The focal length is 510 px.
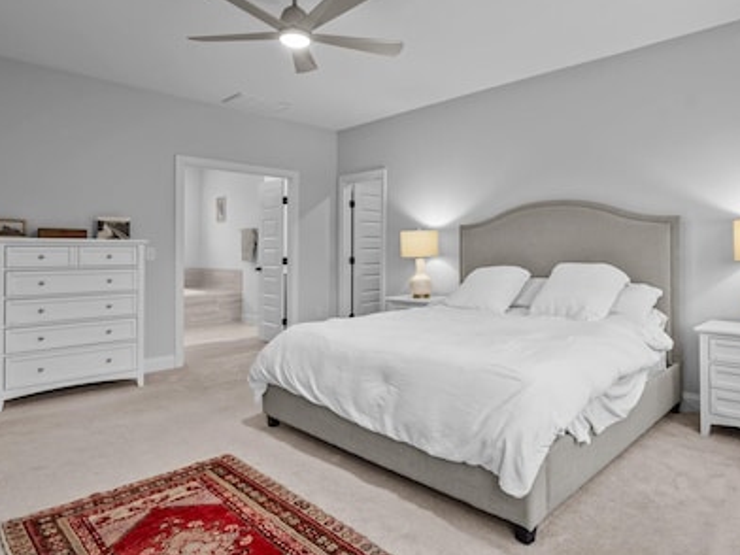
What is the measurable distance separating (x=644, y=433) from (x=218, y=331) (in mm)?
6089

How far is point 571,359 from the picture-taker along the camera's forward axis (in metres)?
2.31

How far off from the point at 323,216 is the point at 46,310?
307 cm

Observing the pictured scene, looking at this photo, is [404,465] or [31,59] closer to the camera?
[404,465]

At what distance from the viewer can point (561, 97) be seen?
13.6 ft

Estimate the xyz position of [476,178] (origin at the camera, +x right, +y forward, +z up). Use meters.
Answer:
(1.07, 4.93, 0.99)

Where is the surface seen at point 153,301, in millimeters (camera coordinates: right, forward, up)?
(-2022, 5214, -200)

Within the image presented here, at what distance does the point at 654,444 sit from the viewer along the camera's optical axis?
2909 millimetres

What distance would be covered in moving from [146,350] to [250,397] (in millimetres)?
1514

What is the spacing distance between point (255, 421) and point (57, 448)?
1103 millimetres

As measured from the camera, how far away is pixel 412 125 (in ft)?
18.2

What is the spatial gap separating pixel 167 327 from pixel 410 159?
9.87ft

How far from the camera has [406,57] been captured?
13.0 ft

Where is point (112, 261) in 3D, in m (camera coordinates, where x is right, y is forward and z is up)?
(-2.11, 4.57, 0.16)

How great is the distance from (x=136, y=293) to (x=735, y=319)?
15.4 ft

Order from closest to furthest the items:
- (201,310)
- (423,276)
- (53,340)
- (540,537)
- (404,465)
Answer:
(540,537), (404,465), (53,340), (423,276), (201,310)

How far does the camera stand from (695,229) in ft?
11.2

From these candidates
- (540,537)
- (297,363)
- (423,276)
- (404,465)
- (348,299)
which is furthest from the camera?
(348,299)

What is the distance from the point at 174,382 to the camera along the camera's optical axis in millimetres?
4800

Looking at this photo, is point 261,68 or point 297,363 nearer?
point 297,363

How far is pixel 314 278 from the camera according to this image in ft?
21.2

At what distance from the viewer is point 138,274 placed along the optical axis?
15.4 ft

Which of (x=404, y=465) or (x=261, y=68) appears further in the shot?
(x=261, y=68)
